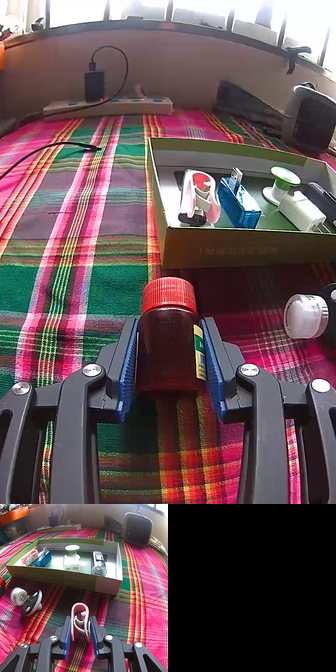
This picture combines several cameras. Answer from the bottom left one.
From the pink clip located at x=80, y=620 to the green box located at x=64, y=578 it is 0.074 metres.
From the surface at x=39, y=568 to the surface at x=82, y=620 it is 0.110 metres.
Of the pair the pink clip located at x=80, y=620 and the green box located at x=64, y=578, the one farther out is the green box.
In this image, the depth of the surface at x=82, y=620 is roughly 0.116 metres.
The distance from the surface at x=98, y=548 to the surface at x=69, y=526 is 0.297 metres.
